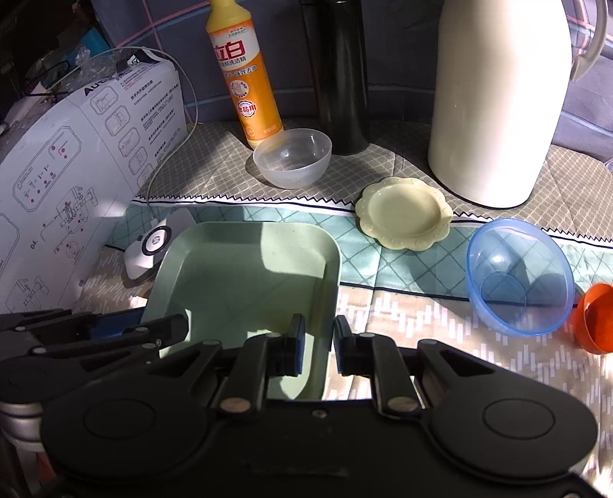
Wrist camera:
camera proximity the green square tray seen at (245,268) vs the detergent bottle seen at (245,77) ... the green square tray
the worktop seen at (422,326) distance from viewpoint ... 21.2 centimetres
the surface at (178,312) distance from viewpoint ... 18.2 centimetres
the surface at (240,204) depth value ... 32.4 centimetres
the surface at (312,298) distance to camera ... 17.1 centimetres
